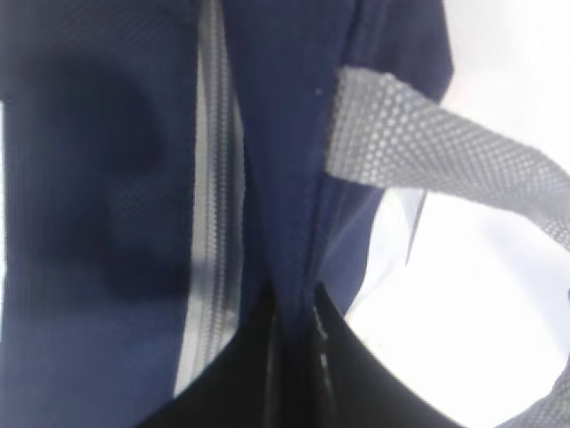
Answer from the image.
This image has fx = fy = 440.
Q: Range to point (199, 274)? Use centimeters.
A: 14.6 centimeters
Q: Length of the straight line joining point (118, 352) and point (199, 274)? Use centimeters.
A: 3.6 centimeters
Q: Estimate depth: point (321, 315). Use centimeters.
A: 9.7 centimeters
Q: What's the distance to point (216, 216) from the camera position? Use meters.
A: 0.142 meters
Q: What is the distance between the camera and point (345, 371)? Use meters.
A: 0.076 meters
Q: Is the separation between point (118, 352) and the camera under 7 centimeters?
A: No
